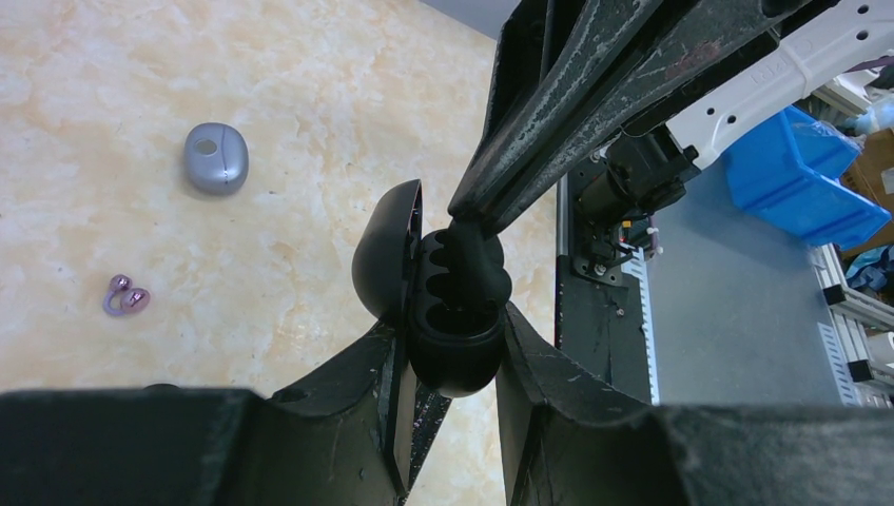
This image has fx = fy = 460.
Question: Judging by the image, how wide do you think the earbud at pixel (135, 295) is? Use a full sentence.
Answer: The physical width of the earbud at pixel (135, 295) comes out to 2.7 cm.

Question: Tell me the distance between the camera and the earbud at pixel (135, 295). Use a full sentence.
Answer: The earbud at pixel (135, 295) appears at a camera distance of 31.3 cm.

